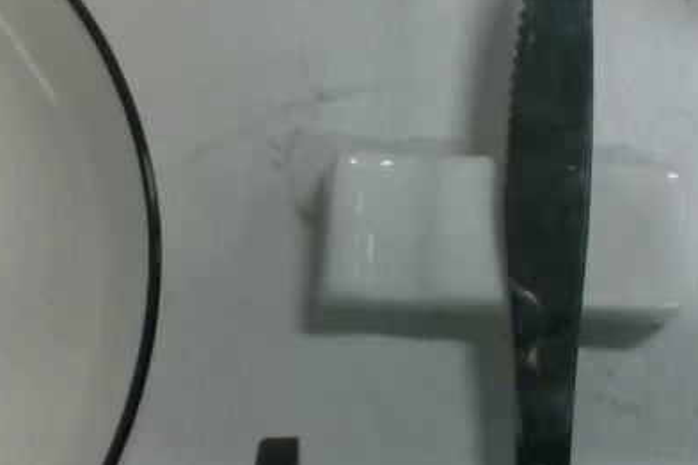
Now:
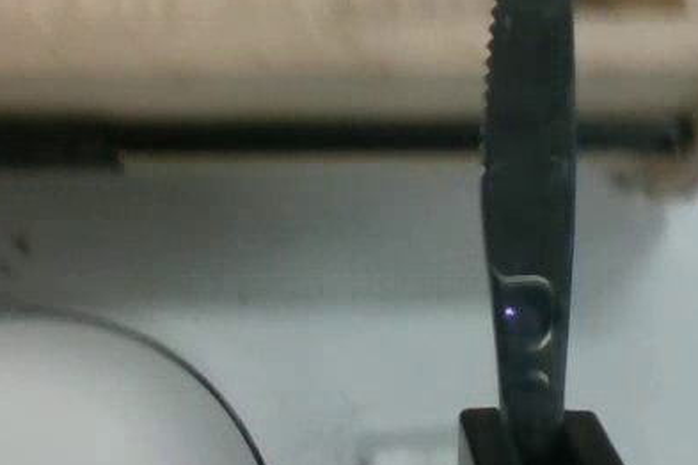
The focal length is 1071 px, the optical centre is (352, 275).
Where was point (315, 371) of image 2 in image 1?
[265, 31]
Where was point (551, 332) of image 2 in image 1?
moved
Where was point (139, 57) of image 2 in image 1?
out of view
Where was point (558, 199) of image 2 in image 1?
moved
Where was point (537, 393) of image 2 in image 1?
moved
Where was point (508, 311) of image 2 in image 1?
moved
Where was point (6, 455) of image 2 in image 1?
out of view
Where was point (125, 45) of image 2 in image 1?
out of view
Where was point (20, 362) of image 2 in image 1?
out of view
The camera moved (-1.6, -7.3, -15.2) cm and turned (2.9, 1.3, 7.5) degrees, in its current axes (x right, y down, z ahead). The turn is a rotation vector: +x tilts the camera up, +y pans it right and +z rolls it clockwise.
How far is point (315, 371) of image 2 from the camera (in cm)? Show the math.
Match in image 1: (265, 31)
Lens distortion: small
With the camera's turn undone = (265, 31) rotated by (-2.9, -1.3, -7.5) degrees = (214, 102)
Parallax in y = 102 - 371 = -269 px
Pixels from centre = 102 - 275 = -173 px
Depth = (focal length * move down - pixels from centre * move ahead) / parallax = (1071 * (-7.3) - (-173) * (-15.2)) / (-269) = (-7818.3 - 2629.6) / (-269) = -10447.9 / (-269) = 38.8 cm
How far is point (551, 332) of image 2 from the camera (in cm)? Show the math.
Match in image 1: it moved, so can't triangulate
Depth by eye: about 17.1 cm
